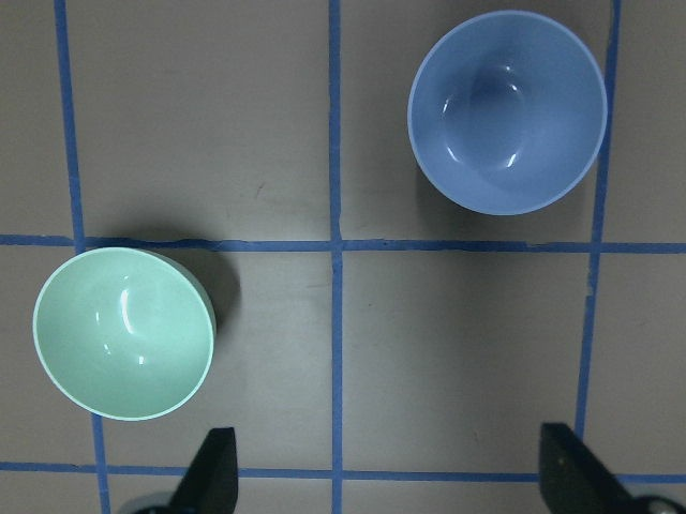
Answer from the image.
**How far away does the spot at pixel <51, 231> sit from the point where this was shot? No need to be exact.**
Around 467 mm.

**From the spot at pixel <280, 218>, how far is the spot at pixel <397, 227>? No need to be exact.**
Around 109 mm.

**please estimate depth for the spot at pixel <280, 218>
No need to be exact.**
Around 462 mm.

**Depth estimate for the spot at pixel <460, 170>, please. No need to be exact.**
Around 434 mm.

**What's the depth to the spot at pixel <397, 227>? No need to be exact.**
Around 462 mm.

